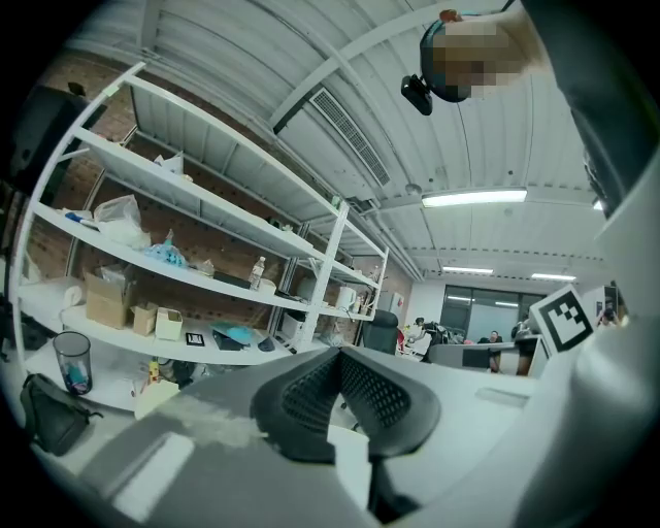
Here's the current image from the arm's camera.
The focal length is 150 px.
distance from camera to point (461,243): 2.62m
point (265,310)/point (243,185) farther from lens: Point (265,310)
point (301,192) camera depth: 1.14m
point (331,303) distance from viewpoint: 2.17m
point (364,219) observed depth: 2.33m
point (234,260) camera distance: 1.28m
